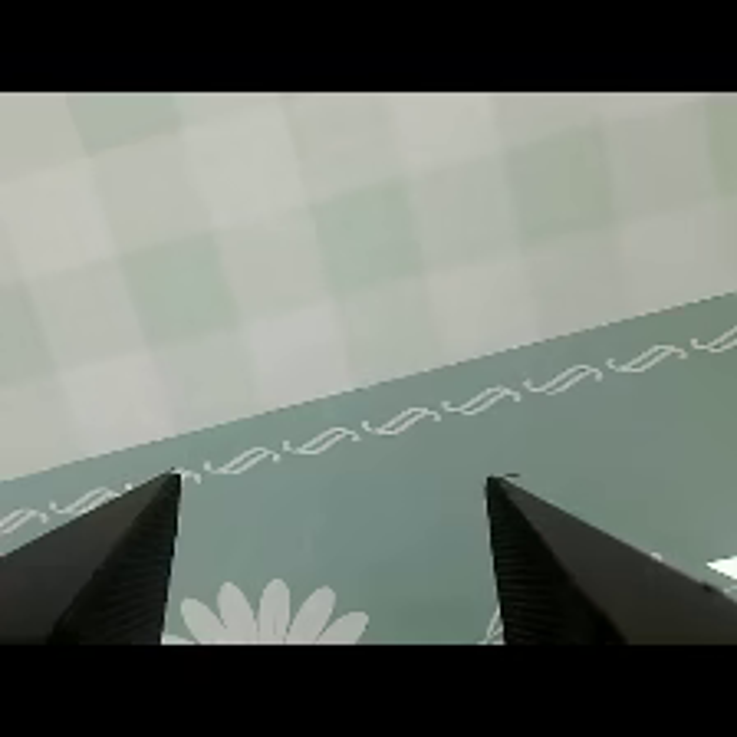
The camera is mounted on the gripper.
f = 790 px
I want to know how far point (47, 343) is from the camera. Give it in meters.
0.321 meters

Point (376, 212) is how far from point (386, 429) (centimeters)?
8.9 centimeters

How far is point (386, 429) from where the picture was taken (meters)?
0.330 meters

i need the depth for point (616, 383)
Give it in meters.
0.326 meters

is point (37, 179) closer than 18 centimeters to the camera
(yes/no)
no

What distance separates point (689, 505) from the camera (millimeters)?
337 millimeters

